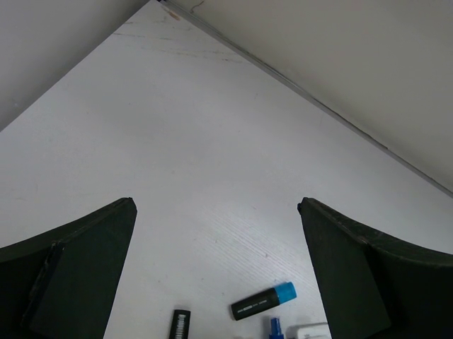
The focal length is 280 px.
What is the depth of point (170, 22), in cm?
56.5
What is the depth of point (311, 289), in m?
0.461
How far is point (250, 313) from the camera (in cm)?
41.3
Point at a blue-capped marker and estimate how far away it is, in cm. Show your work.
Location: (282, 293)
Opposite edges: (232, 313), (294, 289)
Apparent span = sqrt((294 - 232)^2 + (313 - 289)^2) = 66 px
True span: about 10.5 cm
Distance from the camera = focal length * true span / apparent span = 280 * 10.5 / 66 = 44.5 cm
